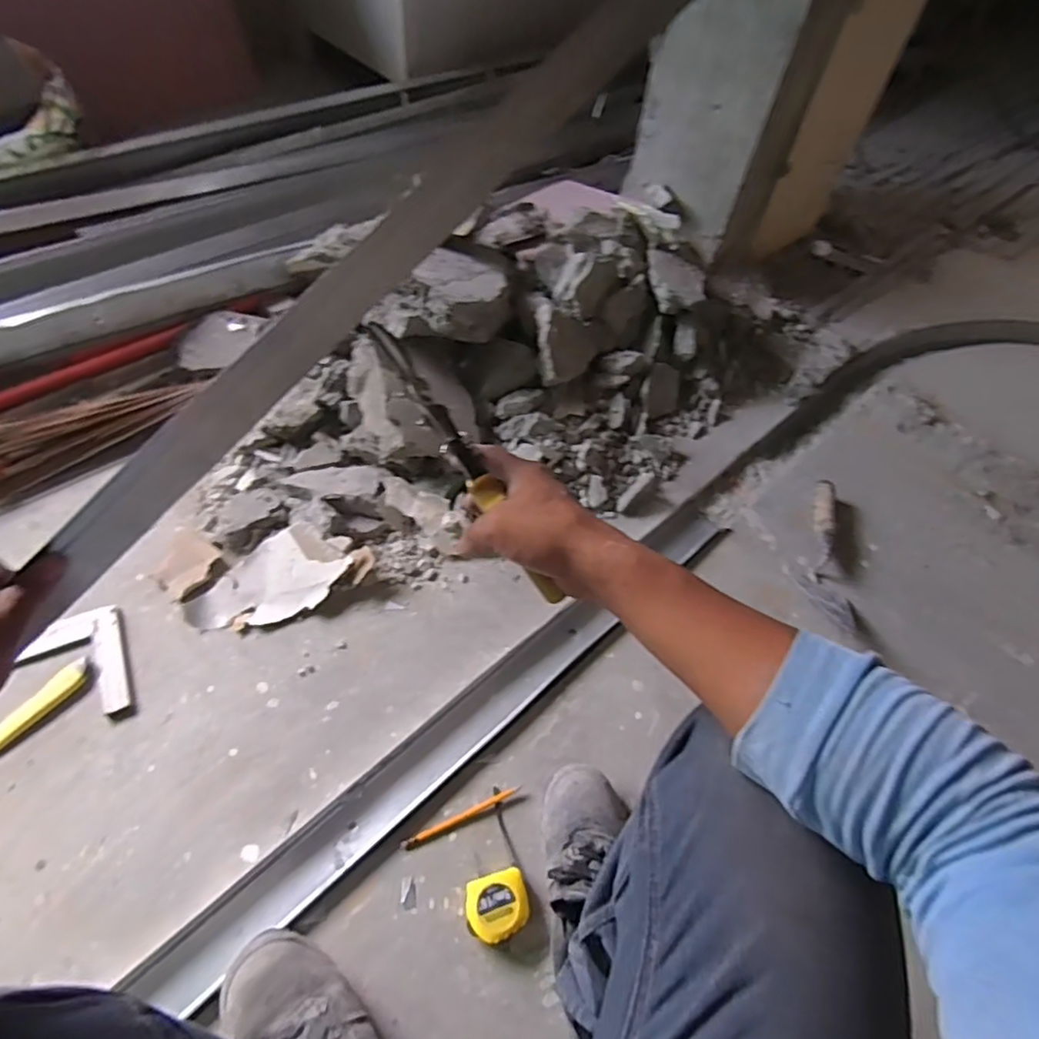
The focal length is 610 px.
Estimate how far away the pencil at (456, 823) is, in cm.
77.5
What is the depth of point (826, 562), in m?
0.975
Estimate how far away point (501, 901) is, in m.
0.705
